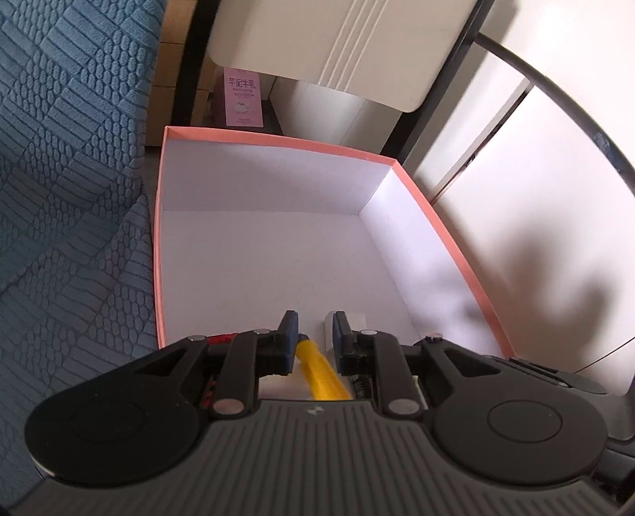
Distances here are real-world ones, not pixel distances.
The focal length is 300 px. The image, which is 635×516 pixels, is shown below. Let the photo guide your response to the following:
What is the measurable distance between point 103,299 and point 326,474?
0.287m

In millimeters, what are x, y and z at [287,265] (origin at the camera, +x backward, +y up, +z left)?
(-357, -18, 37)

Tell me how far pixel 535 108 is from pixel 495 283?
0.268 meters

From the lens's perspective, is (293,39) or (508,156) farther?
(508,156)

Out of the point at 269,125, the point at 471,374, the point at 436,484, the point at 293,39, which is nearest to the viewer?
the point at 436,484

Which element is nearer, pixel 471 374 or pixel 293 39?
pixel 471 374

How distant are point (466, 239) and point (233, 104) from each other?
0.965 m

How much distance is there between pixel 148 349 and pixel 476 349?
336 millimetres

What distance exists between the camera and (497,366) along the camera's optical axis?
0.232 feet

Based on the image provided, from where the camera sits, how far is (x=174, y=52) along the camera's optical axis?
65.3 centimetres

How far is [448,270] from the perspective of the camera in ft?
1.067

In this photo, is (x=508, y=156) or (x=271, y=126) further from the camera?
(x=271, y=126)

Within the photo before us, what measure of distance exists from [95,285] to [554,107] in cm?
59.2

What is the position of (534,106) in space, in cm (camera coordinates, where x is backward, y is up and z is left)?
(-29.7, 20.2, -30.3)

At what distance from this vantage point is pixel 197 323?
0.877 feet

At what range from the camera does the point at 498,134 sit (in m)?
0.358

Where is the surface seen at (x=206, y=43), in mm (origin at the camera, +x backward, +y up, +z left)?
(-211, 190, 102)

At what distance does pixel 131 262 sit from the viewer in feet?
0.882

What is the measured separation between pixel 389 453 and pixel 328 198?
0.386 m

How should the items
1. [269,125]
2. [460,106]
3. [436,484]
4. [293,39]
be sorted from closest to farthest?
[436,484] → [293,39] → [460,106] → [269,125]

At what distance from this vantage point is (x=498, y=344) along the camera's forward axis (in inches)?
10.21

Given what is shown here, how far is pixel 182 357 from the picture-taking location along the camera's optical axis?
0.078 metres

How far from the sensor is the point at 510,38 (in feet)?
1.041
